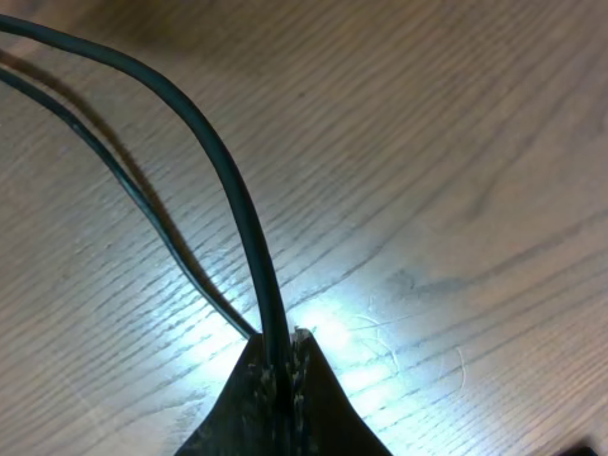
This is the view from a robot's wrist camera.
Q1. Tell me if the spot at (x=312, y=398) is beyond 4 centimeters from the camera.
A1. Yes.

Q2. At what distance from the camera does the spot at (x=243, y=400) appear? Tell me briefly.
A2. The spot at (x=243, y=400) has a depth from the camera of 6.8 centimeters.

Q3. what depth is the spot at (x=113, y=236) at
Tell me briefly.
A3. Seen from the camera, the spot at (x=113, y=236) lies at a depth of 18.5 centimeters.

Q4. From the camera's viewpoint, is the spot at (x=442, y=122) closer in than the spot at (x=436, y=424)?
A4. Yes.

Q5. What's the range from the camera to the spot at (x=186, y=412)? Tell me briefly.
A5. The spot at (x=186, y=412) is at a depth of 22.3 centimeters.

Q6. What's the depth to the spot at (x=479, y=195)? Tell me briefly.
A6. The z-distance from the camera to the spot at (x=479, y=195) is 22.1 centimeters.

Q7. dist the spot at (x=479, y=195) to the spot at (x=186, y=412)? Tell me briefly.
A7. Between the spot at (x=479, y=195) and the spot at (x=186, y=412), the distance is 19.6 centimeters.

